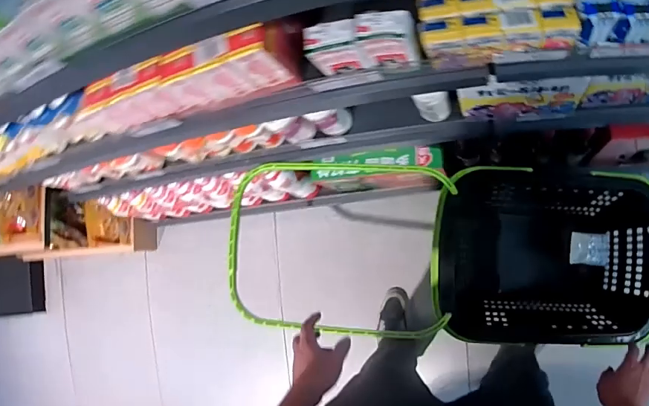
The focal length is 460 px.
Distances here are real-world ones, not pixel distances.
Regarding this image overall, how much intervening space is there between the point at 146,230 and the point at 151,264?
0.157 m

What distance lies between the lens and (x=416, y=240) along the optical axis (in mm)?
1320

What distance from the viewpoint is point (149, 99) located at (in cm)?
65.4

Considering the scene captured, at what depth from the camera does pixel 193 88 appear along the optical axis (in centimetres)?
64.6

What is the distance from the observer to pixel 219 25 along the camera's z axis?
0.469 meters

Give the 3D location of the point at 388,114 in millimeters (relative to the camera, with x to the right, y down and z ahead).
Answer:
(132, -188, 953)

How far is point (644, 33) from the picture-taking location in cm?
46.5

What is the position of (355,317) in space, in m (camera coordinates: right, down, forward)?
(0.090, 0.343, 1.347)

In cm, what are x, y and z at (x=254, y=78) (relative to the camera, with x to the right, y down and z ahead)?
(-10.2, -17.6, 63.2)

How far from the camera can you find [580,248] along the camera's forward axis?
988 millimetres

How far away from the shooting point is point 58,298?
1.747 meters

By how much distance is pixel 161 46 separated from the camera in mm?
501

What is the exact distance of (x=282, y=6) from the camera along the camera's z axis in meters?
0.450

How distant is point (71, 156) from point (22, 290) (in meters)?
1.273
